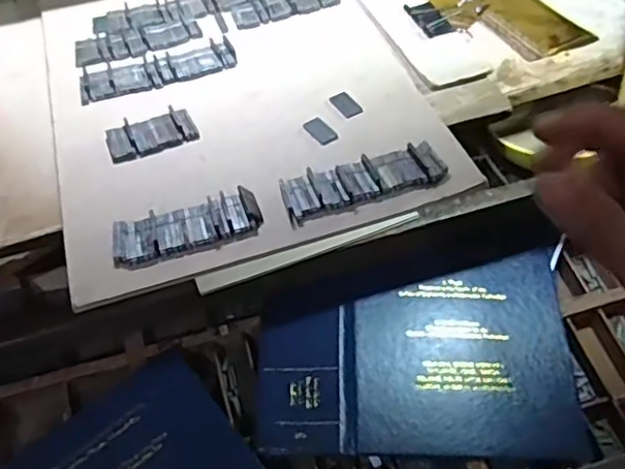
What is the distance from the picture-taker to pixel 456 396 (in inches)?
22.65

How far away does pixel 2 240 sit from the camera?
312 millimetres

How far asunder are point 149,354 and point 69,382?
0.257ft

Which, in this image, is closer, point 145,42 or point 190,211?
point 190,211

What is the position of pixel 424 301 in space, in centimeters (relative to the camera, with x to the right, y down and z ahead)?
(11.2, 6.7, 62.7)

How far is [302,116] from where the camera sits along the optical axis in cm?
35.6

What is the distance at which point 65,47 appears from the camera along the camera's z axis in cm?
41.1

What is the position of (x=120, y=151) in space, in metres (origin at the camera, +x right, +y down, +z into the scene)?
(-0.104, -0.045, 0.339)

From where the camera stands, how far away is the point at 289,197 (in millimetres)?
309

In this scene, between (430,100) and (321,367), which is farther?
(321,367)

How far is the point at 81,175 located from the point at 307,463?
351 millimetres

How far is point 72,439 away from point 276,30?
39.8cm

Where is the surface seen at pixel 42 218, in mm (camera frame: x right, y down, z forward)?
(-137, -8, 318)

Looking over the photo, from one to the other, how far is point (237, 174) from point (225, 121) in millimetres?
44

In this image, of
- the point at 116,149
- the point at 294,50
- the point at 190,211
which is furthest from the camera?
the point at 294,50

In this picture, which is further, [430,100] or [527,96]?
[527,96]

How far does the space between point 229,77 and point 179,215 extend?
0.385ft

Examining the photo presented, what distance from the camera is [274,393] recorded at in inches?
22.48

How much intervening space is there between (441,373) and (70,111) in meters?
0.397

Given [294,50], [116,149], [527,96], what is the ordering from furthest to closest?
[527,96], [294,50], [116,149]

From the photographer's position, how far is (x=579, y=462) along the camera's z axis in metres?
0.554

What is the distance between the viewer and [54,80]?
0.390 m

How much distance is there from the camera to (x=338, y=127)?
34.7 centimetres
